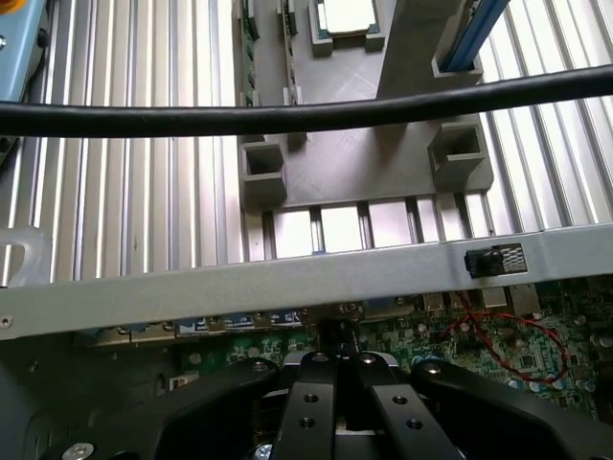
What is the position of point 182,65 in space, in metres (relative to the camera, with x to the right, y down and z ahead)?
(-0.115, -0.158, 0.350)

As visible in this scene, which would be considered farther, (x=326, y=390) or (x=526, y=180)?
(x=526, y=180)

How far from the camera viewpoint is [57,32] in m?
0.366

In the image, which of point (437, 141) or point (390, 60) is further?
point (437, 141)

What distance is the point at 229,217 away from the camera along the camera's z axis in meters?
0.311

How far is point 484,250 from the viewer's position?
12.5 cm

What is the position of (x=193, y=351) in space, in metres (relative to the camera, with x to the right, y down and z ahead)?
(-0.080, 0.084, 0.269)

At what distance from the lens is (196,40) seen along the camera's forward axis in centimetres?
35.8

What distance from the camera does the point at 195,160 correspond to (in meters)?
0.326

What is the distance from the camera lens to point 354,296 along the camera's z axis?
122 mm

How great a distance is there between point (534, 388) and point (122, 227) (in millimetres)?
327

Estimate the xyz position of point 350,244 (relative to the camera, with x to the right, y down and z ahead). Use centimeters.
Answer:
(3.5, 0.8, 30.2)

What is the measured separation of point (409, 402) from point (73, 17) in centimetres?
45.9

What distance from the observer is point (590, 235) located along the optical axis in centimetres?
12.4

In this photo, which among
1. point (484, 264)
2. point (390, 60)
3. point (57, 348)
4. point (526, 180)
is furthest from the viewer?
point (526, 180)

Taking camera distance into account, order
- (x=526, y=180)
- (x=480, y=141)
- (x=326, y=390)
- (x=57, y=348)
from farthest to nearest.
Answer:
1. (x=526, y=180)
2. (x=480, y=141)
3. (x=57, y=348)
4. (x=326, y=390)

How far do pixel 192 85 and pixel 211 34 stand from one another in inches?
2.32

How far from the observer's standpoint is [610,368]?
24.8cm

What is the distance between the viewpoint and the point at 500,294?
0.786ft

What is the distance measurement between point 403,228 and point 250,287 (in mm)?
206

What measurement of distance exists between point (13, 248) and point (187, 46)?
23.4 centimetres

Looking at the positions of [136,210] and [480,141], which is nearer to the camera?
[480,141]

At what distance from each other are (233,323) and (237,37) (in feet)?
0.969
